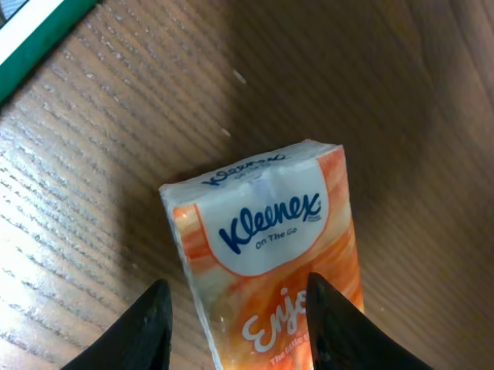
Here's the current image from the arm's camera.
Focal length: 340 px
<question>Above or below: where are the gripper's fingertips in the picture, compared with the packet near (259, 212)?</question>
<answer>below</answer>
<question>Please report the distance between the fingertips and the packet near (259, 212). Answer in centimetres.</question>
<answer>~3.0 centimetres</answer>
